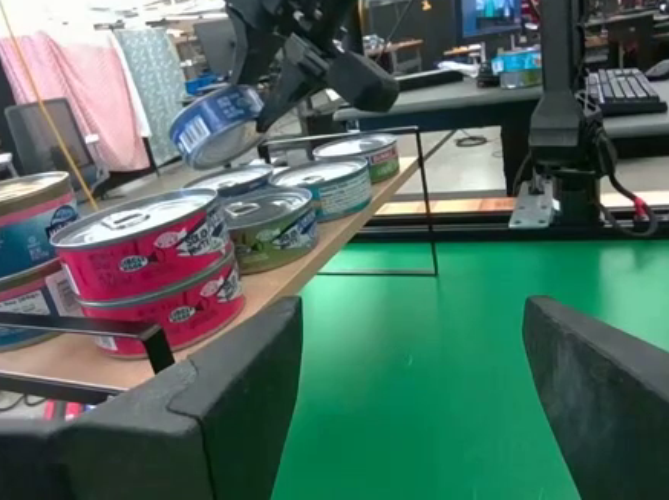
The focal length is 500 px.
Q1. Which gripper side, left or right, should face away from the red can seen at [153, 240] for a sideways push, as the camera sees it?
[A] right
[B] left
A1. [A] right

Q2. If a sonar at the camera pinged, whose echo would come back first, the red can seen at [153, 240] or the blue-labelled can seen at [215, 133]?
[A] the red can
[B] the blue-labelled can
A2. [A] the red can

Q3. Compared with the blue-labelled can seen at [215, 133], does the red can seen at [153, 240] need the focus ring turned more toward minimum focus?
[A] yes
[B] no
A3. [A] yes

Q4. If y grows downward from the top of the photo, does the blue-labelled can seen at [215, 133] have a bigger y than the red can seen at [153, 240]?
[A] no
[B] yes
A4. [A] no

Q5. If detections are sorted by top-left-origin y in ascending order, which comes first, the blue-labelled can seen at [215, 133] or the red can seen at [153, 240]?
[A] the blue-labelled can
[B] the red can
A5. [A] the blue-labelled can

Q6. Relative to the blue-labelled can seen at [215, 133], does the gripper go toward or away from it when sliding slightly right in the camera's view?
[A] toward
[B] away from
A6. [B] away from

